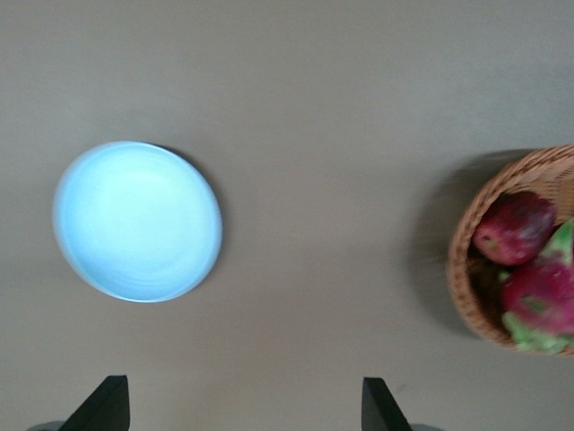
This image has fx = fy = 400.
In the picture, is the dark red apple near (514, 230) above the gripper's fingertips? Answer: Yes.
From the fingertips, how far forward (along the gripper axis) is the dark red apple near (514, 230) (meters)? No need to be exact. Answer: 0.26
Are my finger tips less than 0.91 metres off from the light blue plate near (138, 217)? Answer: Yes.
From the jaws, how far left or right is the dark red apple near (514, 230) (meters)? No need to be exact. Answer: right by 0.27
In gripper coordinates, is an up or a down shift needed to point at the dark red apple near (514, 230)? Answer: up
